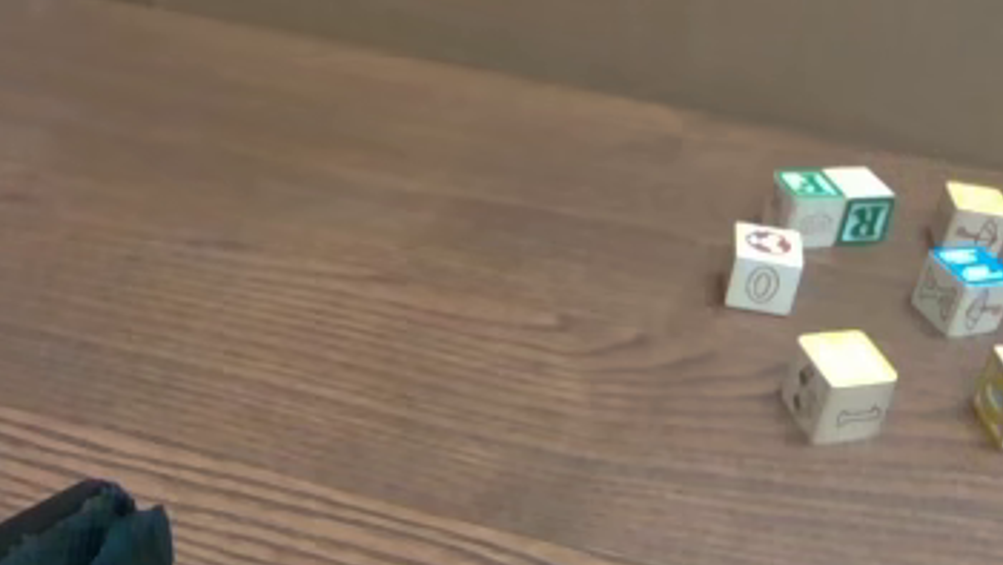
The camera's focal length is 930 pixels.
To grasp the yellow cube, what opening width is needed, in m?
0.042 m
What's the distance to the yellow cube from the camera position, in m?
0.347 m
